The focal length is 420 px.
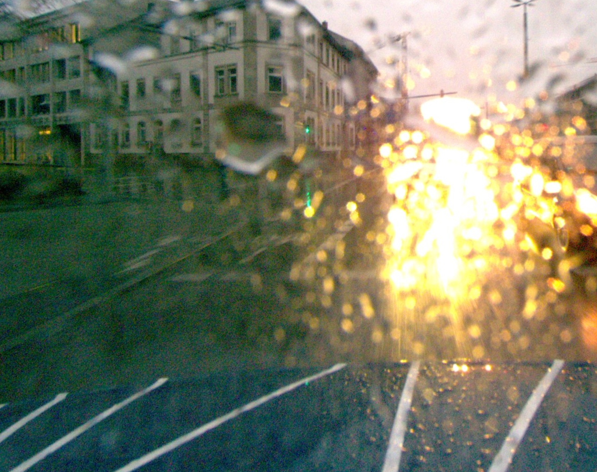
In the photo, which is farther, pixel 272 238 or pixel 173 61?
pixel 173 61

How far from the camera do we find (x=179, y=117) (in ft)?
126

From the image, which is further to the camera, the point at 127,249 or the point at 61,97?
the point at 61,97

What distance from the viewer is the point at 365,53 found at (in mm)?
55484

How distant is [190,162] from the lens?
125 ft

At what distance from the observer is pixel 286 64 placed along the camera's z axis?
3176cm

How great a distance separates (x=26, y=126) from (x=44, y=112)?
12.0 ft

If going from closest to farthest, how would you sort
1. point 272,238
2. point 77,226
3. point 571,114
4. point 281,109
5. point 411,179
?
point 272,238
point 77,226
point 411,179
point 571,114
point 281,109

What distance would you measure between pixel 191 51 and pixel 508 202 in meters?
33.2

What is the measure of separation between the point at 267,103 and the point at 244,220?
2348cm

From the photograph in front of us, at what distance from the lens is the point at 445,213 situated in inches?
494

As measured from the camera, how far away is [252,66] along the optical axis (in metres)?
31.3

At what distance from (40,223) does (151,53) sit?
33997 millimetres

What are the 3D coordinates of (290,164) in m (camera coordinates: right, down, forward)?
(-0.36, -5.43, 33.34)

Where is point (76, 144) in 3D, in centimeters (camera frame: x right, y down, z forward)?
(-2315, -1055, 5386)

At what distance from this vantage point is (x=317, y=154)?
121ft

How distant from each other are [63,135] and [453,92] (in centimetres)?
4268

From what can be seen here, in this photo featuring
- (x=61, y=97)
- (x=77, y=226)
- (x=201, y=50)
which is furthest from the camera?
(x=61, y=97)

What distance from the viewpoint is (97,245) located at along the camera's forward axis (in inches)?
351

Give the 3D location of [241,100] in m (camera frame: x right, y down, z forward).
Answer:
(-3.99, -10.07, 32.55)

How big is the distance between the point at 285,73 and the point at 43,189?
2033 cm

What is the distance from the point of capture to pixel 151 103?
4076 cm

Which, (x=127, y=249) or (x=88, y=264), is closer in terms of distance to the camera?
(x=88, y=264)
